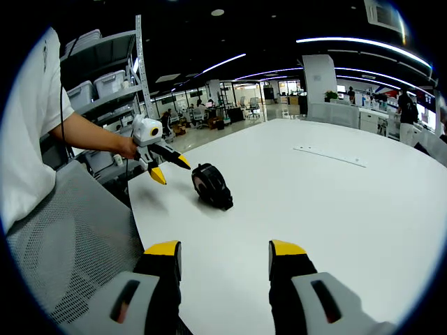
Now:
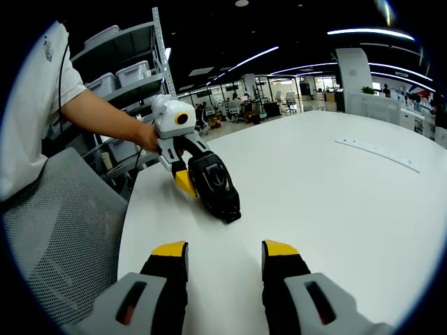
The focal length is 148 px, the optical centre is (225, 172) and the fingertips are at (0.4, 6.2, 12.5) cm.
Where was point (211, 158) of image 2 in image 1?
[212, 169]
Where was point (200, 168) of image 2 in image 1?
[206, 175]
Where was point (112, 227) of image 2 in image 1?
[122, 229]
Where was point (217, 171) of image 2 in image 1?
[217, 179]
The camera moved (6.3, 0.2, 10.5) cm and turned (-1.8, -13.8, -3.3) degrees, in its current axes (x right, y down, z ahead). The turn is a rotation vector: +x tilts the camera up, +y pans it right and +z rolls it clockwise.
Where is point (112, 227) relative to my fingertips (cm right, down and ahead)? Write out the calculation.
In image 1: (122, 229)
Lens distortion: too large to triangulate
Depth by eye: about 22.7 cm
Right of the camera: about -23.9 cm
Down from the camera: about 11.4 cm
Offset = (right, down, depth) - fingertips = (-23.9, 11.4, 22.7) - (0.4, 6.2, 12.5) = (-24.3, 5.2, 10.2) cm
Is that point where the fingertips would close? no
